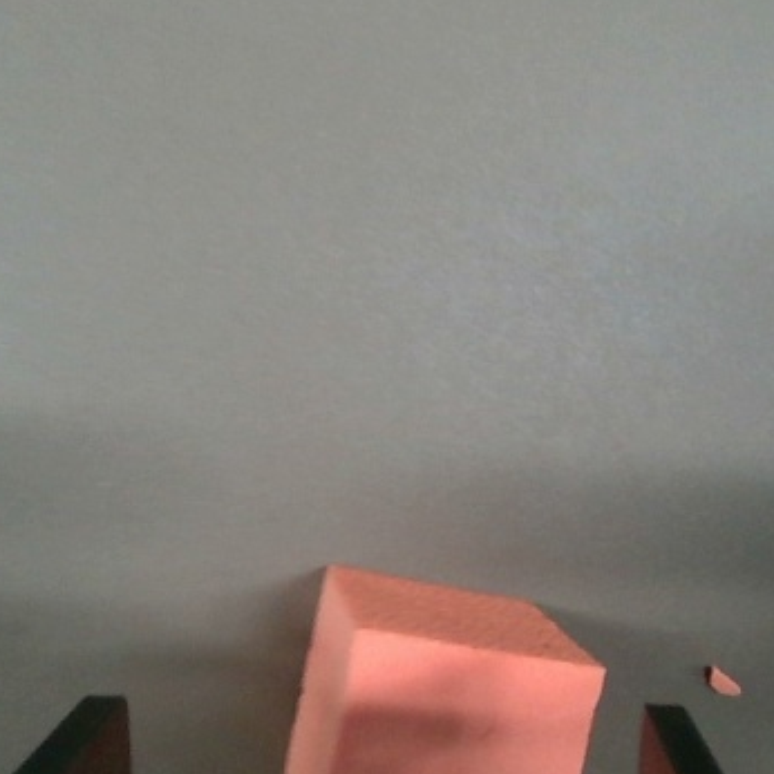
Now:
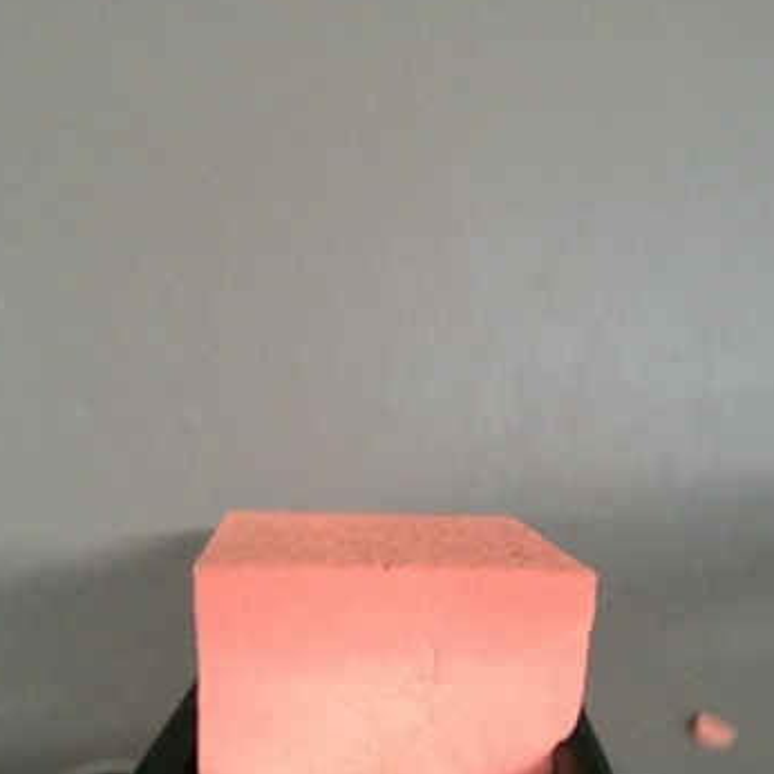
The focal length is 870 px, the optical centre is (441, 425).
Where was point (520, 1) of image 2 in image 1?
[668, 0]
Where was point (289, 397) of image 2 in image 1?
[406, 333]
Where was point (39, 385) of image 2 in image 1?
[190, 289]
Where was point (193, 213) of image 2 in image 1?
[346, 154]
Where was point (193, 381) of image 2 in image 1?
[324, 306]
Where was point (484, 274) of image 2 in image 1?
[594, 250]
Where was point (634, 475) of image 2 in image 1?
[694, 451]
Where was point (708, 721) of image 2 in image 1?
[719, 676]
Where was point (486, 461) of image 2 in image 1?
[567, 418]
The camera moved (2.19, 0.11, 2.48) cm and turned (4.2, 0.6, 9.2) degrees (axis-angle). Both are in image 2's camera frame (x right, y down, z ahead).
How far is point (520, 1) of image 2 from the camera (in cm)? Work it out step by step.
In image 1: (668, 0)
Lens distortion: small
Without the rotation = (668, 0) rotated by (-4.2, -0.6, -9.2) degrees = (588, 48)
Disparity in x = 588 - 520 = 68 px
Pixels from centre = 588 - 441 = 147 px
Depth = (focal length × move right - pixels from centre × move ahead) / disparity = (870 × 2.19 - 147 × 2.48) / 68 = (1905.3 - 364.56) / 68 = 1540.74 / 68 = 22.7 cm
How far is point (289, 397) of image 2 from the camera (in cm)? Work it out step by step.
In image 1: (406, 333)
Lens distortion: small
Without the rotation = (406, 333) rotated by (-4.2, -0.6, -9.2) degrees = (388, 404)
Disparity in x = 388 - 289 = 99 px
Pixels from centre = 388 - 441 = -53 px
Depth = (focal length × move right - pixels from centre × move ahead) / disparity = (870 × 2.19 - (-53) × 2.48) / 99 = (1905.3 - (-131.44)) / 99 = 2036.74 / 99 = 20.6 cm
